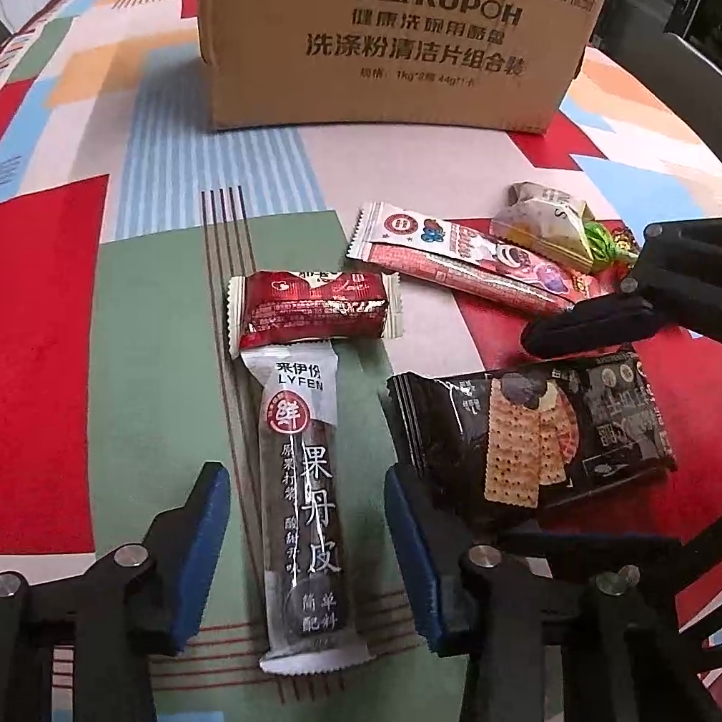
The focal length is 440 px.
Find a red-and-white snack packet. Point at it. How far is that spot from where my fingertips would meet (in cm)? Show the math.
Where the fingertips would meet: at (305, 477), depth ≈ 13.1 cm
Red-and-white snack packet: at (274, 307), depth ≈ 14.6 cm
Forward = object depth − fingertip depth = 14.6 − 13.1 = 1.5 cm
Right of the fingertips ≈ -1.1 cm
Down from the fingertips ≈ -5.3 cm
Straight-line distance = √(forward² + right² + down²) = √(1.5² + (-1.1)² + (-5.3)²) = 5.6 cm
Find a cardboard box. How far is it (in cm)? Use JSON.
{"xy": [349, 0], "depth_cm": 15.6}
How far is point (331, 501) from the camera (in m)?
0.119
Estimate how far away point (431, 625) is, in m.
0.069
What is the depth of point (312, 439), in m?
0.126
